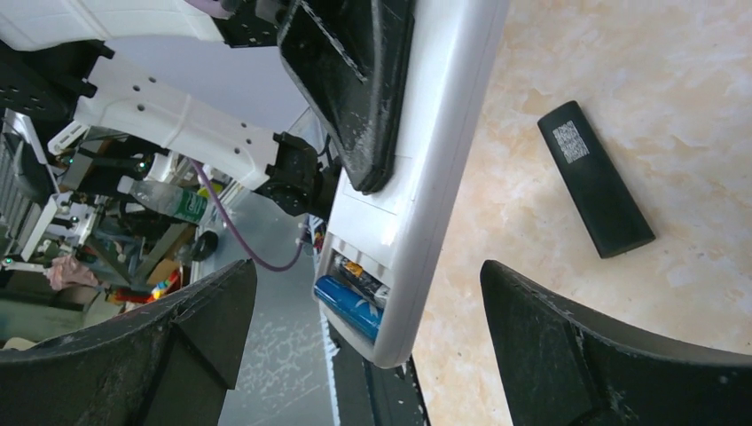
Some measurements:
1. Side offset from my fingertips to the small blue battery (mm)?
7 left
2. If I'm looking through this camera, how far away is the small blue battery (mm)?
137
